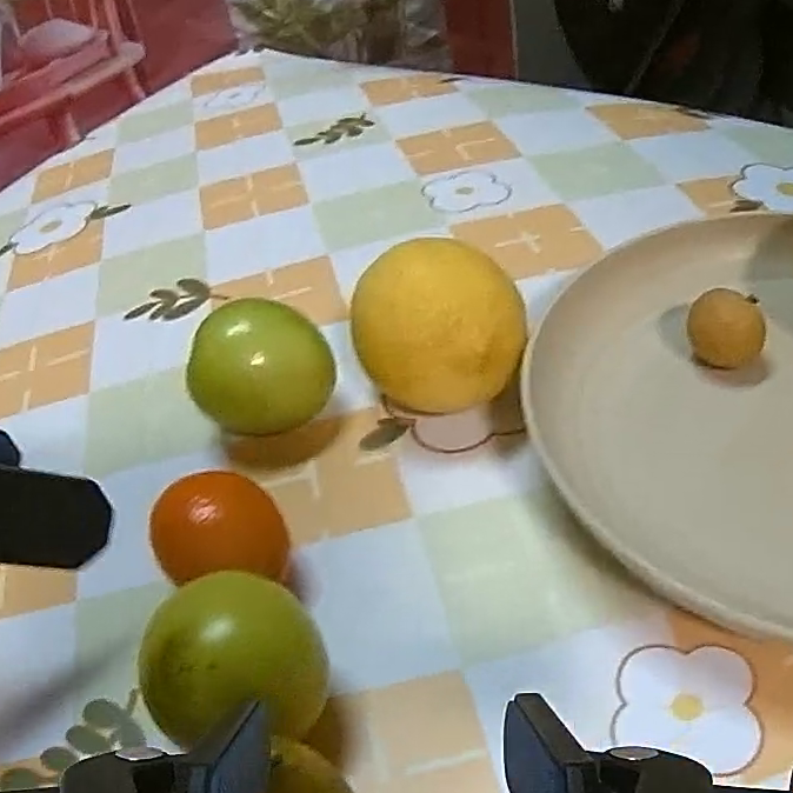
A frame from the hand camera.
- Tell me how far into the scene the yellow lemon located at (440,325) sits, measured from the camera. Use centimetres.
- 25.6 centimetres
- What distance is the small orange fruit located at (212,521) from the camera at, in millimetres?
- 234 millimetres
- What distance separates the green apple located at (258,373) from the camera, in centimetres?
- 27.5 centimetres
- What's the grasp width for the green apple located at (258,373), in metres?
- 0.049 metres
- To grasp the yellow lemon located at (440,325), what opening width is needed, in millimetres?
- 55 millimetres
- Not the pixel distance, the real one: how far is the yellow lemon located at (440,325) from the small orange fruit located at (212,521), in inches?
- 3.5 inches
